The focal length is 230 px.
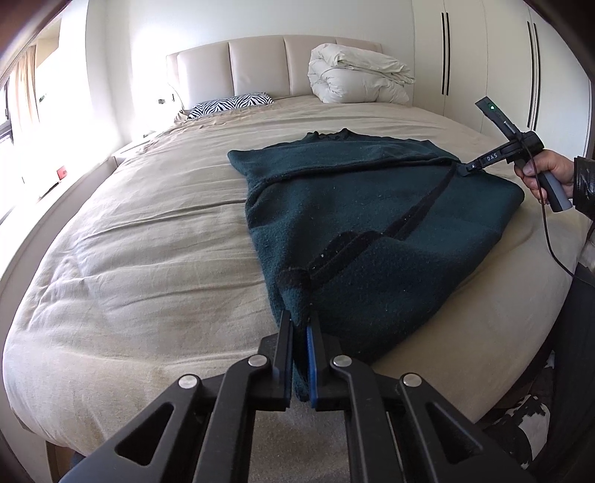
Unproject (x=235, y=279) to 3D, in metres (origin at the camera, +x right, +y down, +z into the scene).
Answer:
(-0.047, 0.018, 0.171)

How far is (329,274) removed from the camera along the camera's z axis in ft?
0.548

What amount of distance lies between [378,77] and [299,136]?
3.521 ft

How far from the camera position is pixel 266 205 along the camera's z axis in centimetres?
24.5

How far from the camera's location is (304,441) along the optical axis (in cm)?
8.9

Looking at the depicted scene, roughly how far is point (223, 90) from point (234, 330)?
1886 millimetres

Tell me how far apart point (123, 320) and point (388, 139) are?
57.0cm

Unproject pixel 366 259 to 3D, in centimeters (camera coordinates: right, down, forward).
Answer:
(5.3, 0.2, 17.0)

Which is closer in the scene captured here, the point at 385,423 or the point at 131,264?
the point at 385,423

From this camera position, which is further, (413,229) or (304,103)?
(304,103)

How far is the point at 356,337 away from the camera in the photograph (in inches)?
5.21

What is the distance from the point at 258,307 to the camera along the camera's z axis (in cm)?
15.3

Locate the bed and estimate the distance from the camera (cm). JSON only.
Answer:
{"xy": [130, 238], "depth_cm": 21.9}

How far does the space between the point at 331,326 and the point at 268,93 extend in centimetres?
186.6

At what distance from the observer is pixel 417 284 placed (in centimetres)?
15.3

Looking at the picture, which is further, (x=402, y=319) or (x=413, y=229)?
(x=413, y=229)

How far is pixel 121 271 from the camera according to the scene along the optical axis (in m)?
0.178

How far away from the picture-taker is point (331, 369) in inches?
2.96
